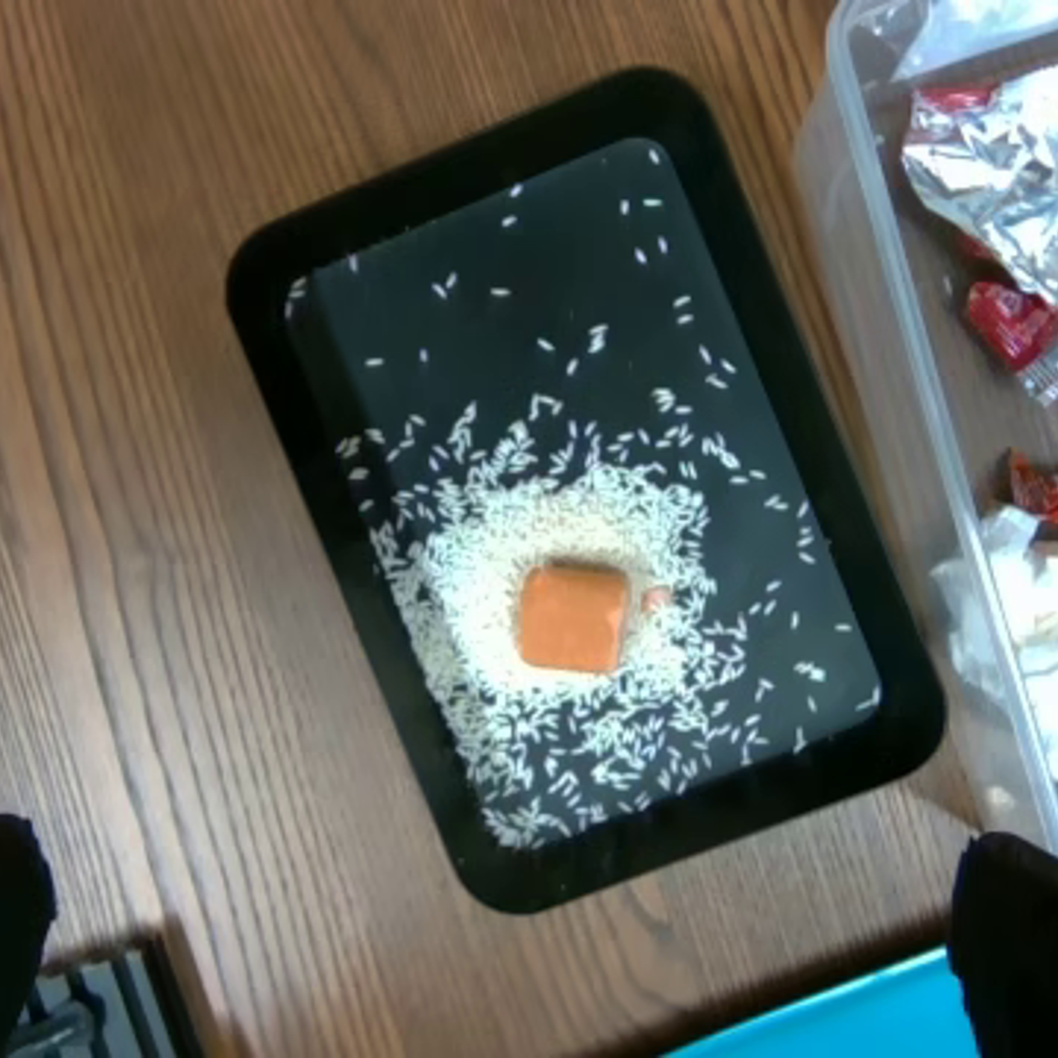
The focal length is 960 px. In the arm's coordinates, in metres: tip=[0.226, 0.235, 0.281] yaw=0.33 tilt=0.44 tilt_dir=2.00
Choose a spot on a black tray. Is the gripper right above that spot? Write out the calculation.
Black tray: pixel (639, 104)
Going straight down, the gripper lands at: (530, 611)
Offset right in the image ≈ 0.039 m
Offset up in the image ≈ 0.195 m
Image right, in the arm's axes = (cos(yaw), sin(yaw)) = (cos(0.33), sin(0.33)) = (0.946, 0.324)
Image up, in the arm's axes = (-sin(yaw), cos(yaw)) = (-0.324, 0.946)
Move = offset right * image right + offset up * image up = 0.039 * (0.946, 0.324) + 0.195 * (-0.324, 0.946) = (-0.026, 0.197) m
Target = tip + move = (0.226, 0.235) + (-0.026, 0.197) = (0.200, 0.432) m
Length of the move = sqrt((-0.026)^2 + 0.197^2) = 0.199 m
Lined up (within 0.02 m)? 0.199 >= 0.02, so no
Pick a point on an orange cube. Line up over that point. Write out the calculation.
Orange cube: pixel (574, 601)
Going straight down, the gripper lands at: (530, 611)
Offset right in the image ≈ 0.016 m
Offset up in the image ≈ 0.004 m
Image right, in the arm's axes = (cos(yaw), sin(yaw)) = (cos(0.33), sin(0.33)) = (0.946, 0.324)
Image up, in the arm's axes = (-sin(yaw), cos(yaw)) = (-0.324, 0.946)
Move = offset right * image right + offset up * image up = 0.016 * (0.946, 0.324) + 0.004 * (-0.324, 0.946) = (0.014, 0.009) m
Target = tip + move = (0.226, 0.235) + (0.014, 0.009) = (0.240, 0.244) m
Length of the move = sqrt(0.014^2 + 0.009^2) = 0.017 m
Lined up already (within 0.02 m)? 0.017 < 0.02, so yes
